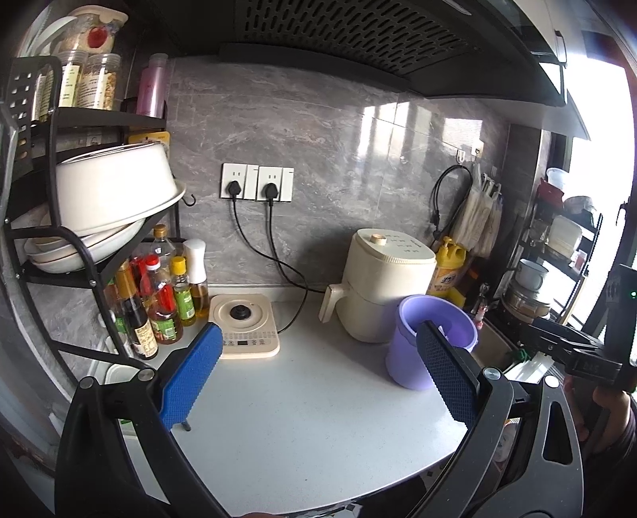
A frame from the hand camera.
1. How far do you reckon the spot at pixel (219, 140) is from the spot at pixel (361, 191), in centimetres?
39.4 centimetres.
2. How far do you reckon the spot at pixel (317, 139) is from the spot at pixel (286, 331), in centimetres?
49.4 centimetres.
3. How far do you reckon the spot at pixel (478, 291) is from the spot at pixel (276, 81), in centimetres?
98.8 centimetres.
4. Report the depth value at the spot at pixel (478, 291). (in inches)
32.3 inches.
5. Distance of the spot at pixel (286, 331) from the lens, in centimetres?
62.0 centimetres.
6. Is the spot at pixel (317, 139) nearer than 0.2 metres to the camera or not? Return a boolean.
False
